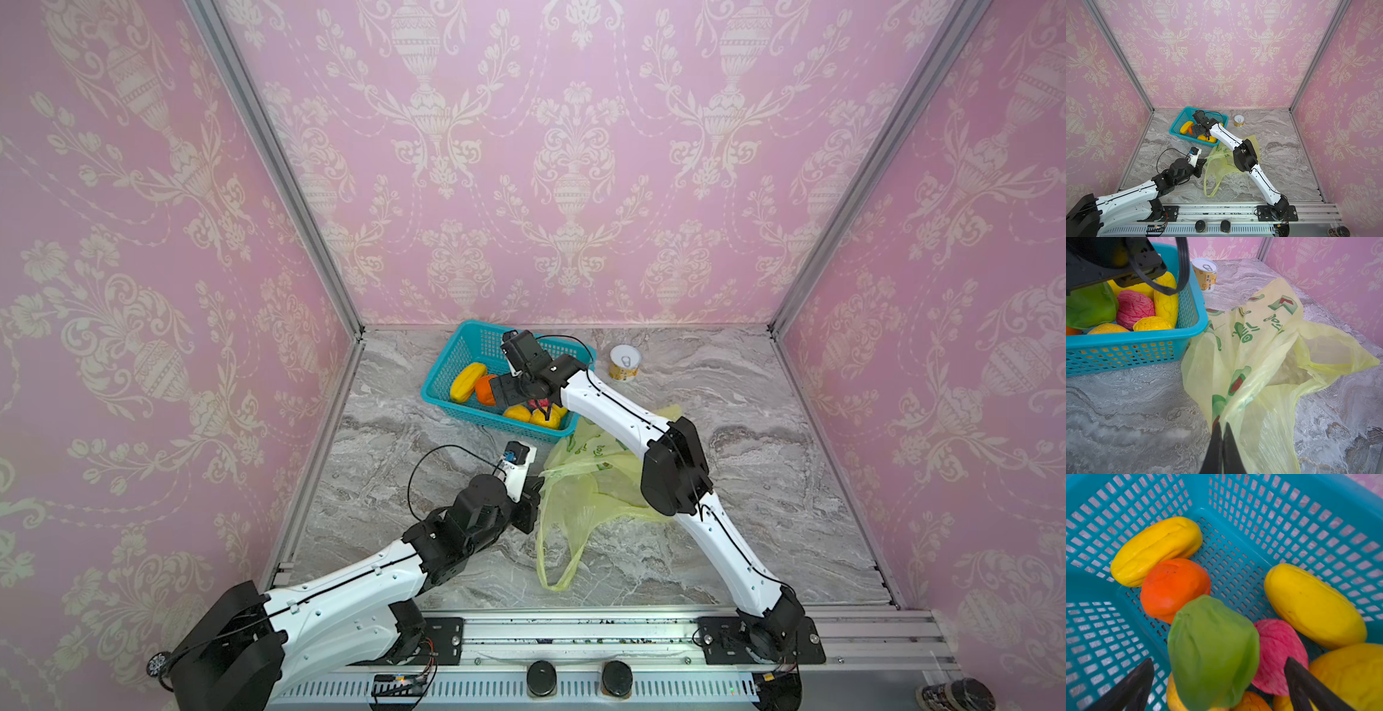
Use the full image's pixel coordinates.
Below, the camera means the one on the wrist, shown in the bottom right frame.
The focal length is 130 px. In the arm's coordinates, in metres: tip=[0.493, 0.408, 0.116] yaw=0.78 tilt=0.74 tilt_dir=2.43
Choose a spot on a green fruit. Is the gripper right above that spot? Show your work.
Green fruit: at (1212, 648)
Spot straight below the gripper: (1216, 665)
Gap right in the picture ≈ -0.001 m
Gap up in the picture ≈ 0.013 m
Picture right, in the arm's axes = (cos(yaw), sin(yaw)) = (cos(0.78), sin(0.78)) = (0.711, 0.703)
Picture up, in the arm's axes = (-sin(yaw), cos(yaw)) = (-0.703, 0.711)
Move = gap right × picture right + gap up × picture up = -0.001 × (0.711, 0.703) + 0.013 × (-0.703, 0.711) = (-0.010, 0.009) m
New position = tip + move = (0.493, 0.408) + (-0.010, 0.009) = (0.483, 0.417) m
Distance to move = √((-0.010)² + 0.009²) = 0.013 m
Lined up (within 0.02 m)? 0.013 < 0.02, so yes
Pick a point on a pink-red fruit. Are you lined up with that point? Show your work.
Pink-red fruit: at (1278, 650)
Spot straight below the gripper: (1216, 665)
Gap right in the picture ≈ 0.052 m
Gap up in the picture ≈ 0.006 m
Picture right, in the arm's axes = (cos(yaw), sin(yaw)) = (cos(0.78), sin(0.78)) = (0.711, 0.703)
Picture up, in the arm's axes = (-sin(yaw), cos(yaw)) = (-0.703, 0.711)
Move = gap right × picture right + gap up × picture up = 0.052 × (0.711, 0.703) + 0.006 × (-0.703, 0.711) = (0.033, 0.041) m
New position = tip + move = (0.493, 0.408) + (0.033, 0.041) = (0.526, 0.449) m
Distance to move = √(0.033² + 0.041²) = 0.053 m
Lined up (within 0.02 m)? 0.053 ≥ 0.02, so no
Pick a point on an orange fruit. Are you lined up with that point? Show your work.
Orange fruit: at (1175, 588)
Spot straight below the gripper: (1216, 665)
Gap right in the picture ≈ -0.041 m
Gap up in the picture ≈ 0.059 m
Picture right, in the arm's axes = (cos(yaw), sin(yaw)) = (cos(0.78), sin(0.78)) = (0.711, 0.703)
Picture up, in the arm's axes = (-sin(yaw), cos(yaw)) = (-0.703, 0.711)
Move = gap right × picture right + gap up × picture up = -0.041 × (0.711, 0.703) + 0.059 × (-0.703, 0.711) = (-0.071, 0.013) m
New position = tip + move = (0.493, 0.408) + (-0.071, 0.013) = (0.422, 0.421) m
Distance to move = √((-0.071)² + 0.013²) = 0.072 m
Lined up (within 0.02 m)? 0.072 ≥ 0.02, so no
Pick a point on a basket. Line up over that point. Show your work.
Basket: at (1294, 525)
Spot straight below the gripper: (1216, 665)
Gap right in the picture ≈ 0.078 m
Gap up in the picture ≈ 0.117 m
Picture right, in the arm's axes = (cos(yaw), sin(yaw)) = (cos(0.78), sin(0.78)) = (0.711, 0.703)
Picture up, in the arm's axes = (-sin(yaw), cos(yaw)) = (-0.703, 0.711)
Move = gap right × picture right + gap up × picture up = 0.078 × (0.711, 0.703) + 0.117 × (-0.703, 0.711) = (-0.027, 0.138) m
New position = tip + move = (0.493, 0.408) + (-0.027, 0.138) = (0.466, 0.546) m
Distance to move = √((-0.027)² + 0.138²) = 0.141 m
Lined up to begin with (within 0.02 m)? 0.141 ≥ 0.02, so no
